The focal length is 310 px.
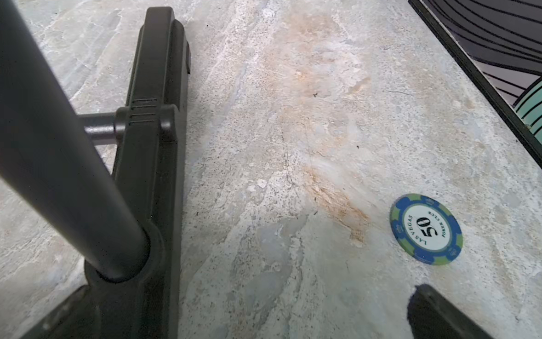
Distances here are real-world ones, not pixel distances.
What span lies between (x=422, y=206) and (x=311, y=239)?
76mm

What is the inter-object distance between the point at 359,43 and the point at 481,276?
202 mm

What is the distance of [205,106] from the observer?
233 mm

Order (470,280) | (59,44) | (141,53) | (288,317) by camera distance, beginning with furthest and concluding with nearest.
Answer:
(59,44) > (141,53) > (470,280) > (288,317)

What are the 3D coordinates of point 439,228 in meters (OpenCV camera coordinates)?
(0.100, 0.031, 0.200)

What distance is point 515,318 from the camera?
0.179 metres

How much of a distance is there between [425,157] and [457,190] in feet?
0.089

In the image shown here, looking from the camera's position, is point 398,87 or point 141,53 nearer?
point 141,53

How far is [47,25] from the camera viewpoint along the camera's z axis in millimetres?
268

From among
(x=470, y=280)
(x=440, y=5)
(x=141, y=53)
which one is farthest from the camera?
(x=440, y=5)

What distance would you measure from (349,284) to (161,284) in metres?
0.098

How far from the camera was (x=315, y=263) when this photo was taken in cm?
18.1

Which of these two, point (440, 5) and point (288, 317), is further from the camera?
point (440, 5)

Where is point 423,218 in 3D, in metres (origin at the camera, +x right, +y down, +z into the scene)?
(0.092, 0.026, 0.203)

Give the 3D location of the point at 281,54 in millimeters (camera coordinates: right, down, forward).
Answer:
(9, -100, 277)

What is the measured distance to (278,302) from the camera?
169 millimetres

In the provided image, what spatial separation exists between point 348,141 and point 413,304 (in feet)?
0.455

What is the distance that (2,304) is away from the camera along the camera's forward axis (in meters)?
0.152

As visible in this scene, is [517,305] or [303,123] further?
[303,123]

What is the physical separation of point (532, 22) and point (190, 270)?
34.4cm

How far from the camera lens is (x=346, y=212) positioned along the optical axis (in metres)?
0.199

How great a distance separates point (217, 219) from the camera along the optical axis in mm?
187

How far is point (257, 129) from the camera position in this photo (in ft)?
0.739
